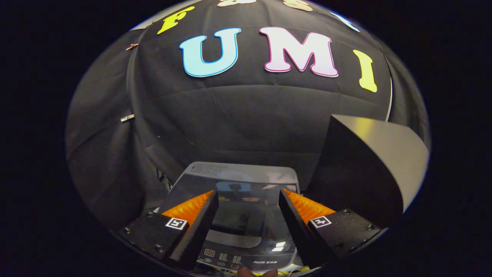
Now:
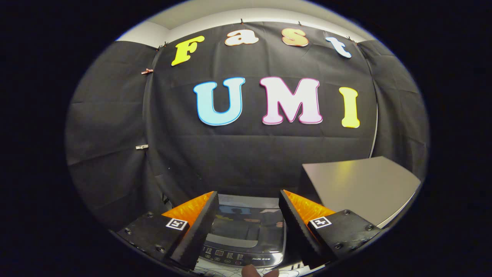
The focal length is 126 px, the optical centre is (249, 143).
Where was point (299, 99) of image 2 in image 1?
[309, 49]
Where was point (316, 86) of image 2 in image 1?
[328, 41]
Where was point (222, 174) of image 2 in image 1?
[217, 136]
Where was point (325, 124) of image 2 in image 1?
[342, 79]
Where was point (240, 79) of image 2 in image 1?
[235, 29]
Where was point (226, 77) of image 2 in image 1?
[218, 29]
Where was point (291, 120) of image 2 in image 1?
[301, 69]
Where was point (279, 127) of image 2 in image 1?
[286, 77]
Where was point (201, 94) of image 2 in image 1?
[187, 49]
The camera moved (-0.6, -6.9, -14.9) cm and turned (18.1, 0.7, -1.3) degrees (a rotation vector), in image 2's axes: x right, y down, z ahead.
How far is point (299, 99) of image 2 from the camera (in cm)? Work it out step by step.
In image 1: (309, 49)
Lens distortion: too large to triangulate
Depth by eye ≈ 63.6 cm
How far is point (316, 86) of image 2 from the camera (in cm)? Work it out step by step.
In image 1: (328, 41)
Lens distortion: too large to triangulate
Depth by eye ≈ 60.0 cm
